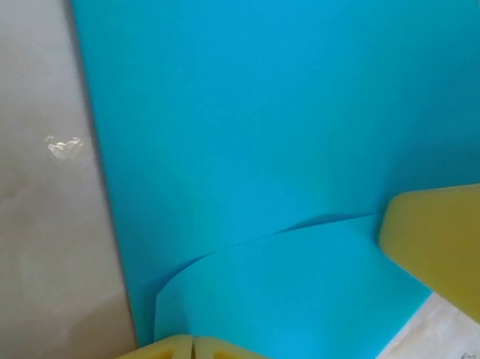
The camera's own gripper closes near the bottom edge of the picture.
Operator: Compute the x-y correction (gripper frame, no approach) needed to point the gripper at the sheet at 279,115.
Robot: It's 2.0 cm right and 5.0 cm up.
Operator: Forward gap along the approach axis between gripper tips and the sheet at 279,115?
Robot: Roughly 2.7 cm.
